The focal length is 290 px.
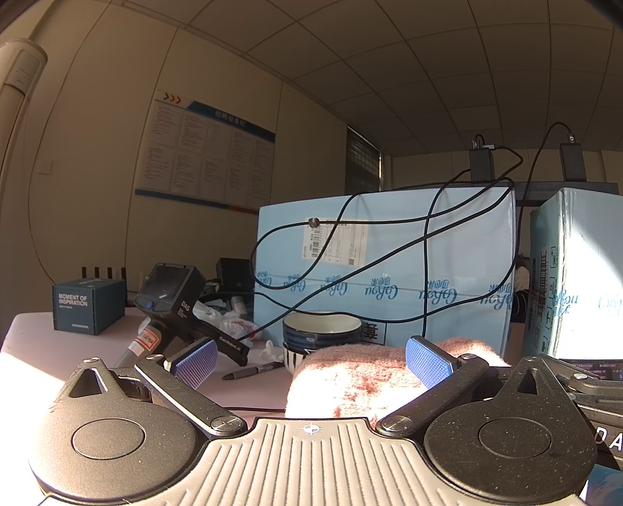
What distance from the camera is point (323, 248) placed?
0.486m

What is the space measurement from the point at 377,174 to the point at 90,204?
359.4cm

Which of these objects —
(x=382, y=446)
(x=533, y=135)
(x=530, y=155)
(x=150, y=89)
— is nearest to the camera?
(x=382, y=446)

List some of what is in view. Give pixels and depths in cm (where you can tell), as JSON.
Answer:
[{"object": "table", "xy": [58, 350]}, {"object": "striped bowl", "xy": [321, 331], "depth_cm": 39.8}]

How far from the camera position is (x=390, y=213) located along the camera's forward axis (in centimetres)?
40.8

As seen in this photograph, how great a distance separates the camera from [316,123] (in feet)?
9.189

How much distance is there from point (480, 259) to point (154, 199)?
70.94 inches

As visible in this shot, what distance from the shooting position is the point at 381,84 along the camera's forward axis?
231.1cm

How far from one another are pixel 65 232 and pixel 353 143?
3.235 m

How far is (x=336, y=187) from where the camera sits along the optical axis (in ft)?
10.268

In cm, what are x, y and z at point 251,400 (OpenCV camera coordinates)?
(-7.2, 15.7, 31.8)

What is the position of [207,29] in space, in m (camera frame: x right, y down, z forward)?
(-0.799, -1.829, 1.550)

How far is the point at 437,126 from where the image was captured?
2.969 meters

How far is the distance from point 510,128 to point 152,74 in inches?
143.40

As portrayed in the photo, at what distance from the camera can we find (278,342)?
51.6cm

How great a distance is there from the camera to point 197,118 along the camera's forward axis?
1.770 m

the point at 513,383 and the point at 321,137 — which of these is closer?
the point at 513,383
